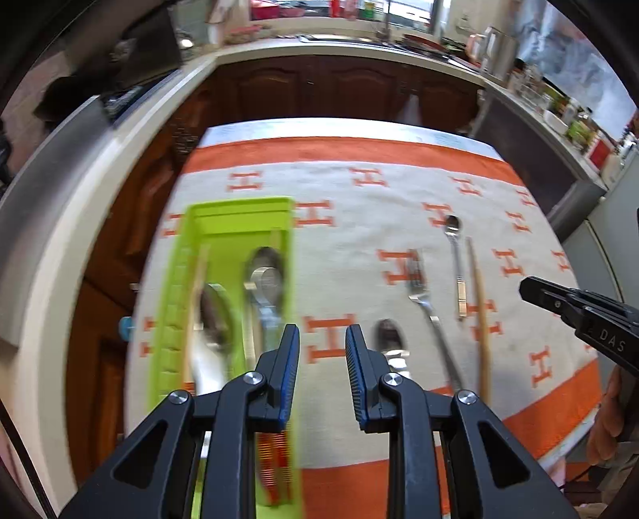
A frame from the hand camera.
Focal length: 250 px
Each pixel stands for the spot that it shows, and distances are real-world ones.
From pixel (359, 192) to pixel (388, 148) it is 141mm.
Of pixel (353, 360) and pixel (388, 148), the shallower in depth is pixel (353, 360).
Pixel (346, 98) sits 768mm from the camera.
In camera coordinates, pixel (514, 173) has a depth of 391mm.
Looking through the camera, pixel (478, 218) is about 303mm away.
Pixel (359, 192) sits 310mm from the camera.
